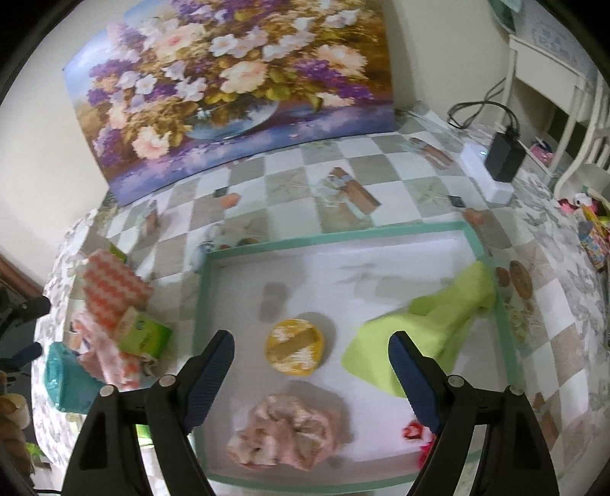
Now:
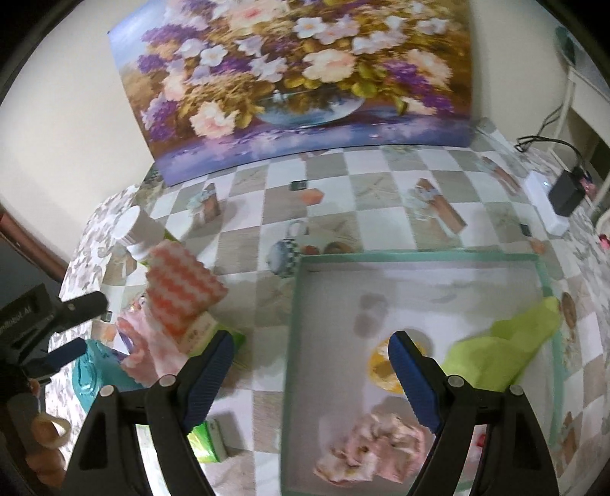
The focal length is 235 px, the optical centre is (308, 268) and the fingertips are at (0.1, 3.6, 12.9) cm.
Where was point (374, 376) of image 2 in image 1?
[270, 358]
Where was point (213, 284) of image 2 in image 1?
[139, 284]
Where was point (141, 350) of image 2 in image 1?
[93, 347]
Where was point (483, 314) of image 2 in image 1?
[399, 291]
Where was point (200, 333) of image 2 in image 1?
[126, 324]
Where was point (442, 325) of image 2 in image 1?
[349, 305]
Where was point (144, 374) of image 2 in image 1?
[93, 366]
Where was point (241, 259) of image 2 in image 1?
[171, 264]
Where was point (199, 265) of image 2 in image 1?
[126, 268]
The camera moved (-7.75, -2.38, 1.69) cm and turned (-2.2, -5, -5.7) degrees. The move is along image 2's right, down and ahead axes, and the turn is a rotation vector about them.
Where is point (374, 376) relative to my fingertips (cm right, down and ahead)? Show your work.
In image 1: (270, 358)
Lens distortion: too large to triangulate
Depth ≈ 17.6 cm
Right of the camera ≈ 5.4 cm
Down from the camera ≈ 9.0 cm
From the fingertips = (right, down, depth) - fingertips = (5.4, 9.0, 17.6) - (0.1, 3.6, 12.9) = (5.3, 5.4, 4.7) cm
Would the fingertips close on that exact spot? no
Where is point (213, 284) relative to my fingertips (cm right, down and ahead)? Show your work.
In image 1: (139, 284)
Lens distortion: too large to triangulate
Depth ≈ 20.3 cm
Right of the camera ≈ -8.8 cm
Down from the camera ≈ 1.4 cm
From the fingertips = (right, down, depth) - fingertips = (-8.8, 1.4, 20.3) - (0.1, 3.6, 12.9) = (-8.9, -2.2, 7.4) cm
Would the fingertips close on that exact spot? no
